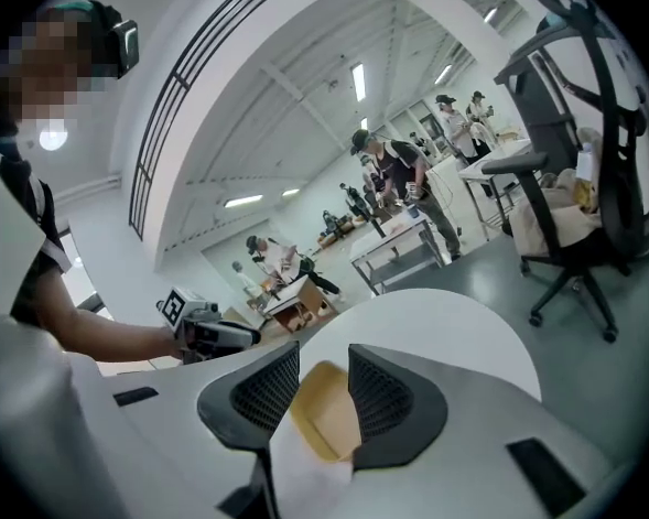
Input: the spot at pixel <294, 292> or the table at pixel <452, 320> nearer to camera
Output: the table at pixel <452, 320>
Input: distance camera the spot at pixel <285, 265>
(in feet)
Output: 7ft
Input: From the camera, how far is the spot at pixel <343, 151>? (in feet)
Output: 17ft
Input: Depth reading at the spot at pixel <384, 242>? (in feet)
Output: 4ft
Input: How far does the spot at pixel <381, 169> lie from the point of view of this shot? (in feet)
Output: 5ft
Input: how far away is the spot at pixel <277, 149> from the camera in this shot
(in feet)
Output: 10ft
